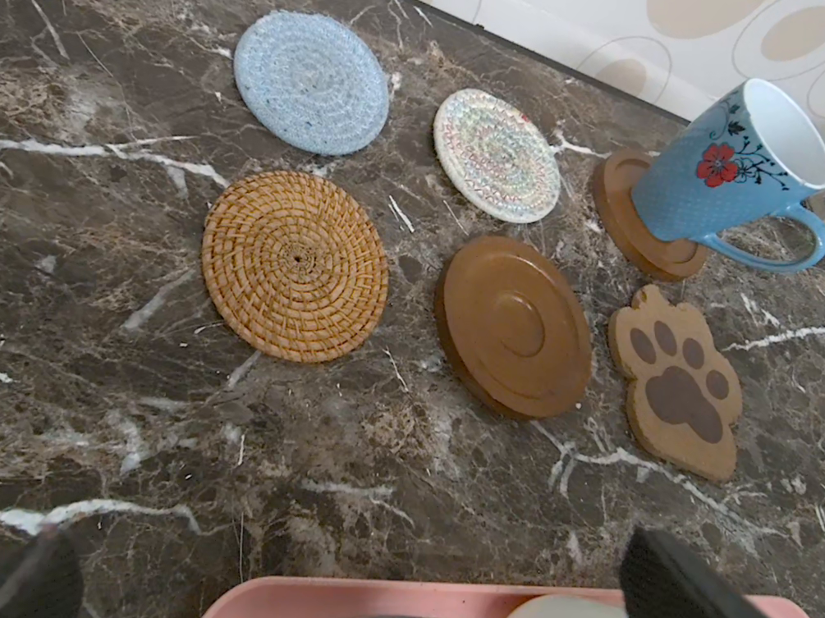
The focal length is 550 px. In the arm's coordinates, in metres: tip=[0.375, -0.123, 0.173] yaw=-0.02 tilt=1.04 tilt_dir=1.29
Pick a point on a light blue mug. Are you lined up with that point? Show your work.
Light blue mug: pixel (722, 167)
Where the gripper would land if lowered straight down: (182, 583)
Gap right in the image ≈ 0.304 m
Gap up in the image ≈ 0.222 m
Image right, in the arm's axes = (cos(yaw), sin(yaw)) = (cos(-0.02), sin(-0.02)) = (1.000, -0.020)
Image up, in the arm's axes = (-sin(yaw), cos(yaw)) = (0.020, 1.000)
Move = gap right × image right + gap up × image up = 0.304 × (1.000, -0.020) + 0.222 × (0.020, 1.000) = (0.308, 0.216) m
New position = tip + move = (0.375, -0.123) + (0.308, 0.216) = (0.683, 0.093) m
Distance to move = √(0.308² + 0.216²) = 0.376 m
Lined up (within 0.02 m)? 0.376 ≥ 0.02, so no
